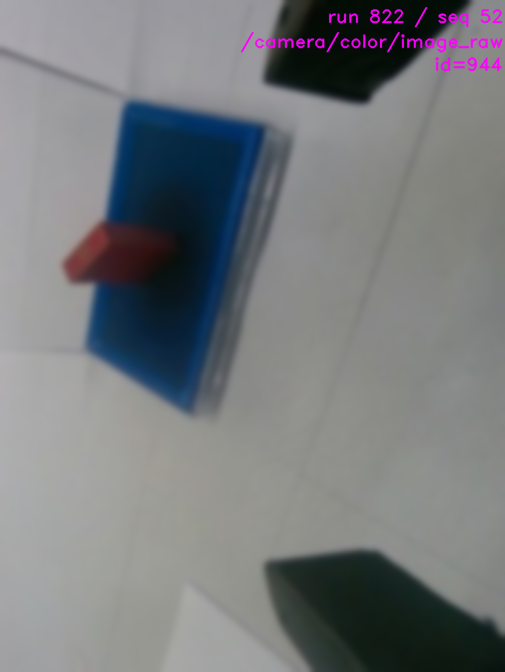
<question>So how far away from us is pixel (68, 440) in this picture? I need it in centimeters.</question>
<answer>Pixel (68, 440) sits about 31.2 centimeters away.</answer>
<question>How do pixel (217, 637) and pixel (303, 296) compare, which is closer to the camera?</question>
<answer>Pixel (303, 296), I think.</answer>
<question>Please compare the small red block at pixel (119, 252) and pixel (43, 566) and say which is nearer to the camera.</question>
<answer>The small red block at pixel (119, 252) sits closer.</answer>
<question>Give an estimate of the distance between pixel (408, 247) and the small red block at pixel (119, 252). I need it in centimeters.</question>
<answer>Close to 11.7 centimeters.</answer>
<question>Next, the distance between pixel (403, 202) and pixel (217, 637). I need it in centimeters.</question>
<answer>They're about 24.6 centimeters apart.</answer>
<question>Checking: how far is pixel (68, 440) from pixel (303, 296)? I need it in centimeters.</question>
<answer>Around 20.6 centimeters, point to point.</answer>
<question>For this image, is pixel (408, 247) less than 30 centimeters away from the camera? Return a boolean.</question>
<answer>True</answer>
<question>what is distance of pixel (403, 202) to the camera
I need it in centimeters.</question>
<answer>It's roughly 17.6 centimeters from the lens.</answer>
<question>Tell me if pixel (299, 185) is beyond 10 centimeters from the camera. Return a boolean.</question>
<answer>True</answer>
